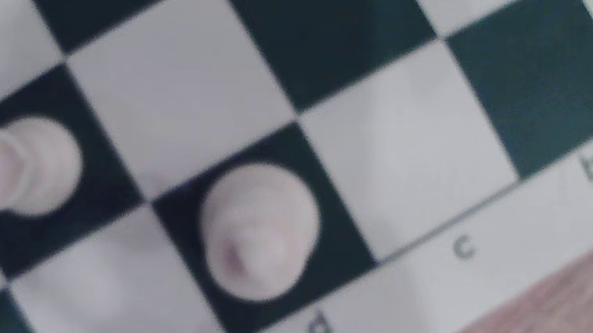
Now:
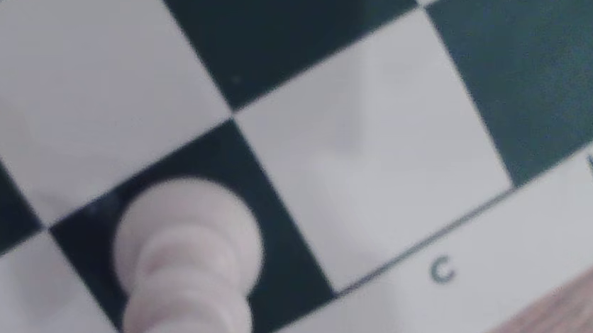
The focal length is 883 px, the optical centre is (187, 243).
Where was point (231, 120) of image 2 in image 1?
[296, 121]
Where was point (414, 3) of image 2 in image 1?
[435, 36]
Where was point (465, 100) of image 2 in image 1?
[477, 109]
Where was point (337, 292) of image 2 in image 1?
[379, 262]
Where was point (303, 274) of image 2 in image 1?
[351, 245]
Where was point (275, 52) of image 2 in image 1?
[329, 68]
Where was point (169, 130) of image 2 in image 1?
[248, 127]
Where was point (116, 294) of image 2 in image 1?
[201, 258]
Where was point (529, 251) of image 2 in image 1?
[535, 235]
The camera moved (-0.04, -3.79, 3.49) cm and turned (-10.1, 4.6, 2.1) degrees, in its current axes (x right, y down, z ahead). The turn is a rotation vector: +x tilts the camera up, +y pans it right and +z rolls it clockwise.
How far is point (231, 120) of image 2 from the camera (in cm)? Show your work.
In image 1: (296, 121)
Lens distortion: small
With the camera's turn undone = (296, 121) rotated by (10.1, -4.6, -2.1) degrees = (220, -45)
Disparity in y = -45 − 120 = -165 px
Pixels from centre = -45 − 243 = -288 px
Depth = (focal length × move down − pixels from centre × move ahead) / disparity = (883 × (-3.79) − (-288) × 3.49) / (-165) = (-3346.57 − (-1005.12)) / (-165) = -2341.45 / (-165) = 14.2 cm
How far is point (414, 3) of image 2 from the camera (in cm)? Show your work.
In image 1: (435, 36)
Lens distortion: too large to triangulate
Estimated depth ≈ 13.3 cm
